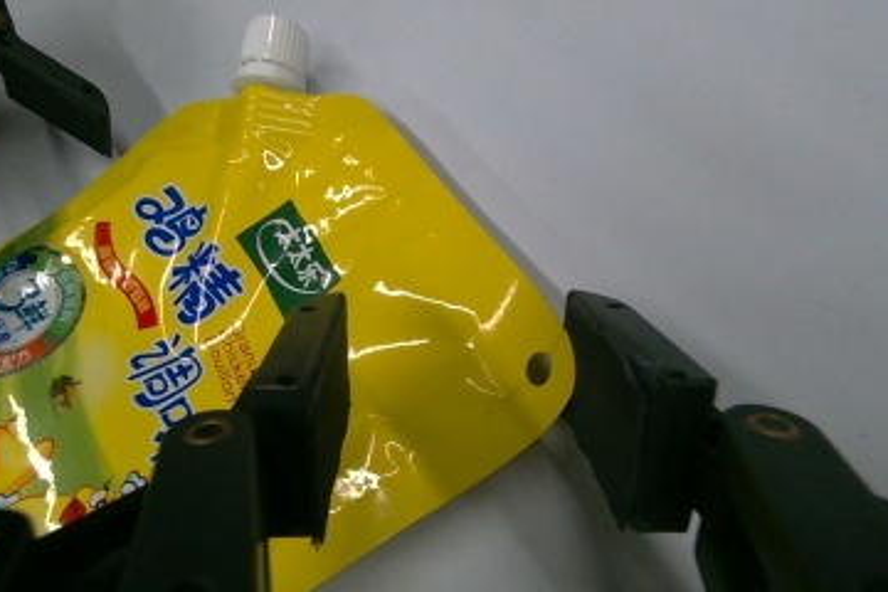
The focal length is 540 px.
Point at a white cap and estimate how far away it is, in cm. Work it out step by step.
Pixel: (272, 62)
Endpoints: (242, 53), (307, 53)
Size in the image = 307 − 242 = 65 px
True size ≈ 1.8 cm
Depth = focal length × true size / size in the image = 540 × 1.8 / 65 = 15.0 cm
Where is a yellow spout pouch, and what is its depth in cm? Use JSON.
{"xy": [272, 203], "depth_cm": 15.3}
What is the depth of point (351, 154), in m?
0.15
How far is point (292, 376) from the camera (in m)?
0.07
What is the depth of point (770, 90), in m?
0.13
